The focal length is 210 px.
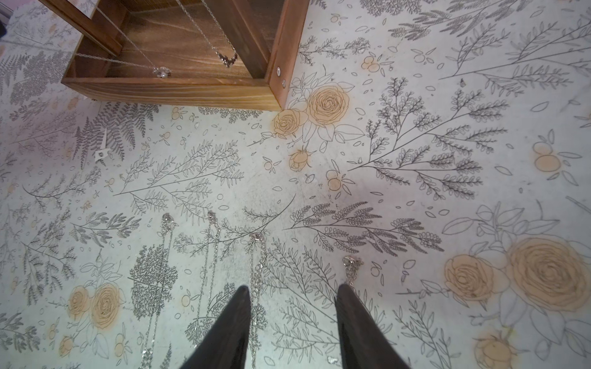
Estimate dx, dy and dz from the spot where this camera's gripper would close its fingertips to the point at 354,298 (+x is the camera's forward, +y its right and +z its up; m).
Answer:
(-0.011, 0.025, 0.006)

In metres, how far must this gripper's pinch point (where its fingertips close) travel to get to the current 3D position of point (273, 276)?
0.07

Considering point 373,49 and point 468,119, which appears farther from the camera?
point 373,49

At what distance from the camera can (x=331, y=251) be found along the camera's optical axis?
0.15 metres

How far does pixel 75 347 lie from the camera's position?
0.643ft

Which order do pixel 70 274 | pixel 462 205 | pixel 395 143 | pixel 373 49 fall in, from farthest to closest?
pixel 70 274
pixel 373 49
pixel 395 143
pixel 462 205

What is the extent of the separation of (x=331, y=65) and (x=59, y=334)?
362 millimetres

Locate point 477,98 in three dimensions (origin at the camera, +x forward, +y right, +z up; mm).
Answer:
(152, 137, 58)

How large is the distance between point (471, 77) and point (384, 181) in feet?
0.33

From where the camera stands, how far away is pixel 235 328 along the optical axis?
0.07m

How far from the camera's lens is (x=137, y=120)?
0.25 meters

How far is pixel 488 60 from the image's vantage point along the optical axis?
6.14 inches

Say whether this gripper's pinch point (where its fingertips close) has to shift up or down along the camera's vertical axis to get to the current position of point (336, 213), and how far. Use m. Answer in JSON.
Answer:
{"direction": "up", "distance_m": 0.028}

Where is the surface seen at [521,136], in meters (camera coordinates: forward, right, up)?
(0.139, 0.155, 0.029)

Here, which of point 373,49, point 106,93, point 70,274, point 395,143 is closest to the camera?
point 395,143

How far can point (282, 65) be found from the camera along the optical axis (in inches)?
7.14

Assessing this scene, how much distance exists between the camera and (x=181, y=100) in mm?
222

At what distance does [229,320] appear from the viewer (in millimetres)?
73

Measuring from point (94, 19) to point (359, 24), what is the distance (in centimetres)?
34.9

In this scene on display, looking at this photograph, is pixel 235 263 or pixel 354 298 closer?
pixel 354 298

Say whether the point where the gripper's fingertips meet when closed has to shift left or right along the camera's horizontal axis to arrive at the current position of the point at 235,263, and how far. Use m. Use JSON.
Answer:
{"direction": "left", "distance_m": 0.048}

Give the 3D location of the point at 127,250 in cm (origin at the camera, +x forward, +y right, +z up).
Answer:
(20.7, -16.6, -6.4)

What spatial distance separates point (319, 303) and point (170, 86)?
0.736 ft

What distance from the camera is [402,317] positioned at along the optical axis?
5.24 inches

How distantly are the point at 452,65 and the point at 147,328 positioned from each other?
328 millimetres

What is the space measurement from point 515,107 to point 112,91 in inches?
15.02

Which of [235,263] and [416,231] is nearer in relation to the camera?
[416,231]
